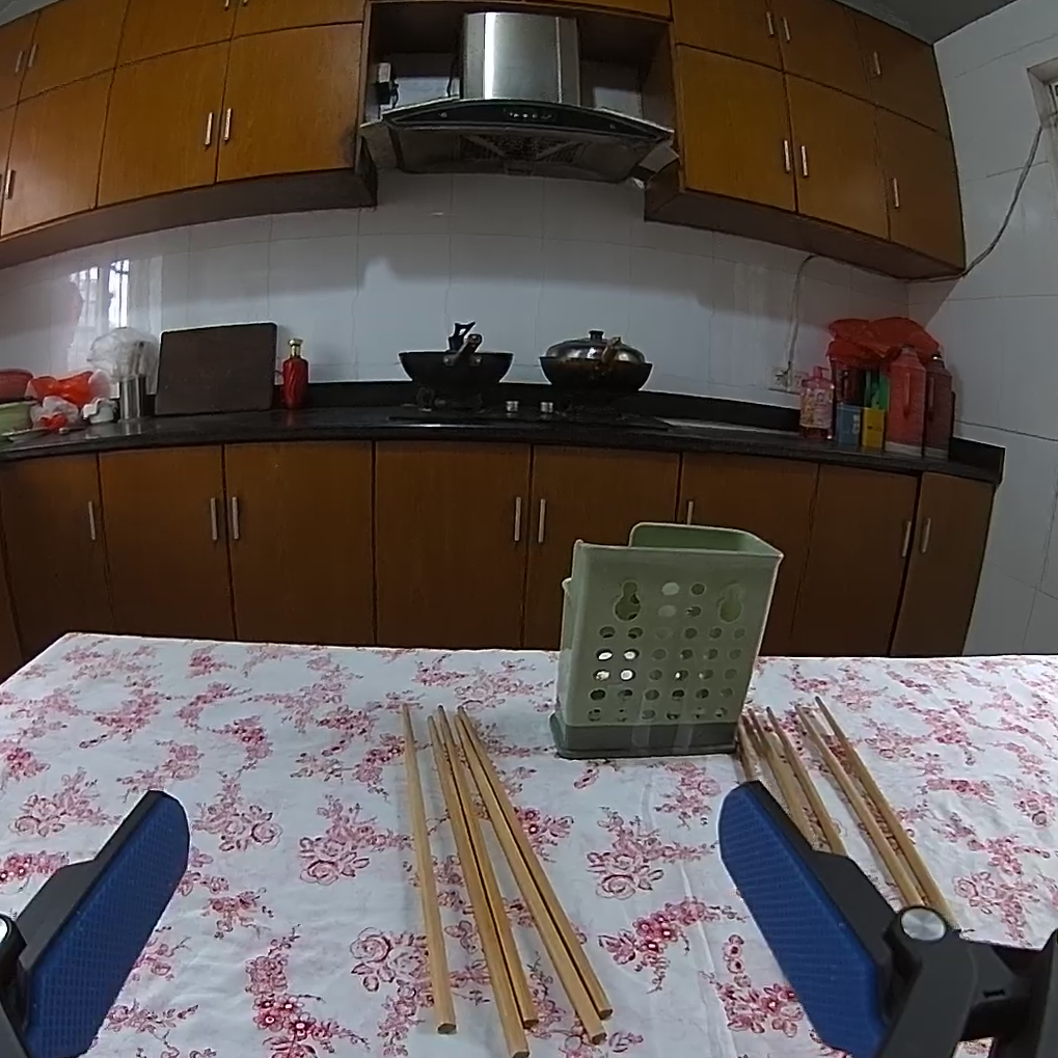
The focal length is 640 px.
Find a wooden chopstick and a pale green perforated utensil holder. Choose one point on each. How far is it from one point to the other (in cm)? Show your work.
Wooden chopstick: pixel (413, 776), depth: about 36.5 cm
Pale green perforated utensil holder: pixel (661, 616), depth: about 35.8 cm
Difference across the image: about 17.1 cm
Depth difference = 36.5 - 35.8 = 0.7 cm
Straight-line distance = sqrt(difference across the image^2 + depth difference^2) = sqrt(17.1^2 + 0.7^2) = 17.1 cm
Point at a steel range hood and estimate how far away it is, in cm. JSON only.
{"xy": [517, 114], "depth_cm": 125.7}
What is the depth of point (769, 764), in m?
0.375
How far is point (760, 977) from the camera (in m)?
0.218
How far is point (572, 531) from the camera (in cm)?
149.9
